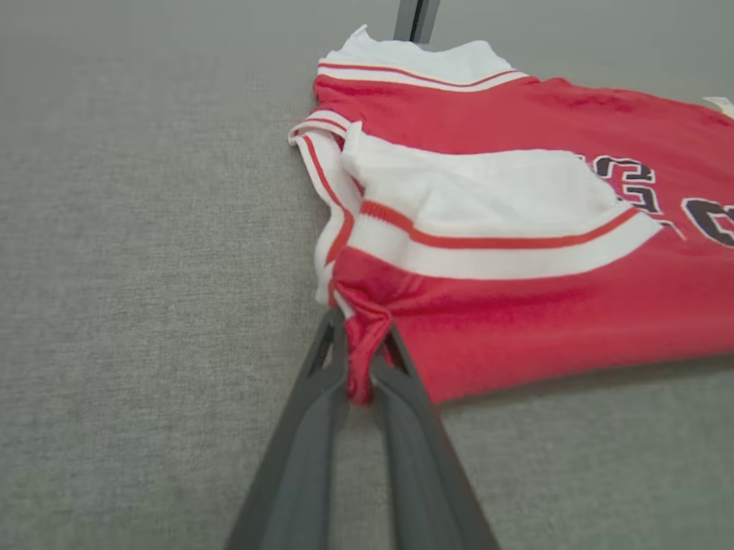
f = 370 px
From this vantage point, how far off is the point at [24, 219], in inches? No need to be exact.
~6 in
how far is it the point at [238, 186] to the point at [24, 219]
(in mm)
~90 mm
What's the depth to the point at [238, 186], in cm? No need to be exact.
~18 cm
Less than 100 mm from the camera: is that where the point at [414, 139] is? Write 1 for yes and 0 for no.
0
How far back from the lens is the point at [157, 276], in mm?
~147 mm
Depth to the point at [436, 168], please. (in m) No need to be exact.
~0.19 m
